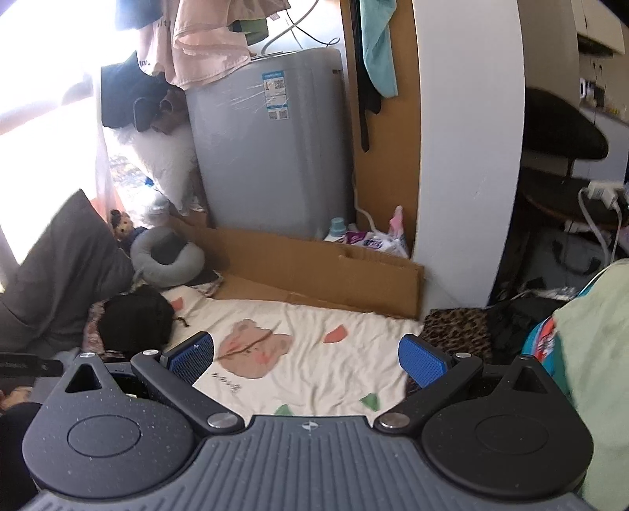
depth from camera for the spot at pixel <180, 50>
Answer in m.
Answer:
About 0.578 m.
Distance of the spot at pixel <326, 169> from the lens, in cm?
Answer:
Close to 88.5 cm.
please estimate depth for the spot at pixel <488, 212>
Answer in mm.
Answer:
Depth: 576 mm.
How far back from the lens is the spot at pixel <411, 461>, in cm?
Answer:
Roughly 4.3 cm from the viewpoint.
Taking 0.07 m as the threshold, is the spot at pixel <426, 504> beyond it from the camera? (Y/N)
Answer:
N
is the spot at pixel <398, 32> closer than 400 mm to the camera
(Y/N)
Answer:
N
